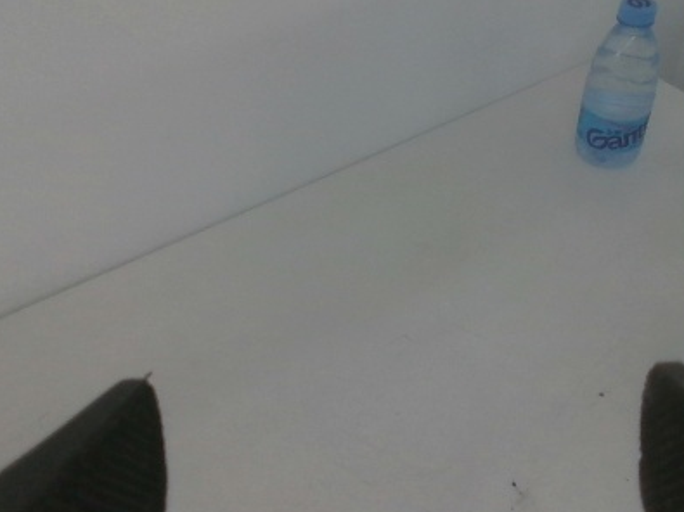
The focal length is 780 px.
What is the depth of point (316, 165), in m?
0.778
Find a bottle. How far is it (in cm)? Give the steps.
Pixel: (619, 63)
Edges: (588, 74), (656, 89)
Apparent size = √((656 - 588)² + (89 - 74)²) = 70 px
True size ≈ 6.2 cm
Depth = focal length · true size / apparent size = 780 · 6.2 / 70 = 69.1 cm
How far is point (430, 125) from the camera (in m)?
0.837
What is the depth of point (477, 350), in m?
0.615
